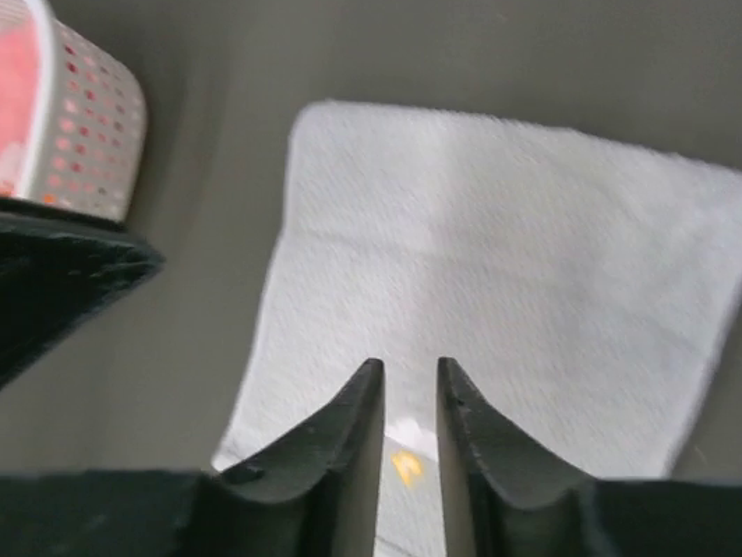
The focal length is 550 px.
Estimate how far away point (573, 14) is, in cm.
26.6
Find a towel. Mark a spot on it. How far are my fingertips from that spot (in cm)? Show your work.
Where the fingertips would meet: at (410, 370), depth ≈ 14.9 cm
Towel: at (522, 278), depth ≈ 27.1 cm
Ahead = object depth - fingertip depth = 27.1 - 14.9 = 12.2 cm
Right of the fingertips ≈ 5.2 cm
Down from the fingertips ≈ -2.9 cm
Distance = √(ahead² + right² + down²) = √(12.2² + 5.2² + (-2.9)²) = 13.6 cm
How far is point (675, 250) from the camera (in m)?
0.24
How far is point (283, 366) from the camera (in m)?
0.33
